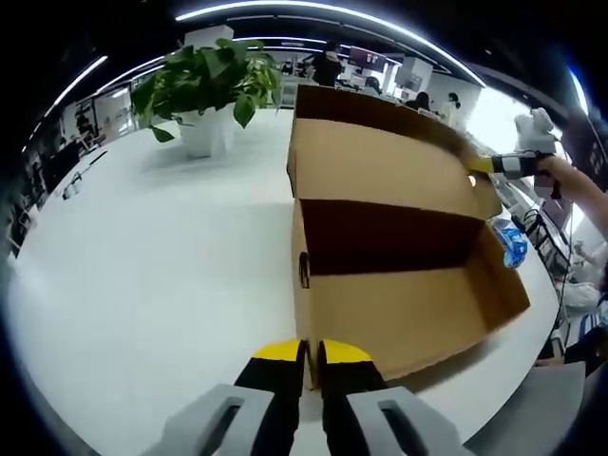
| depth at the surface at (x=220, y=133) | 37 centimetres |
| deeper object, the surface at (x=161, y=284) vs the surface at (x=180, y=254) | the surface at (x=180, y=254) |
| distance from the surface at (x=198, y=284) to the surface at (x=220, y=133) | 35 centimetres |
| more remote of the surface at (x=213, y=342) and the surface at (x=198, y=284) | the surface at (x=198, y=284) |
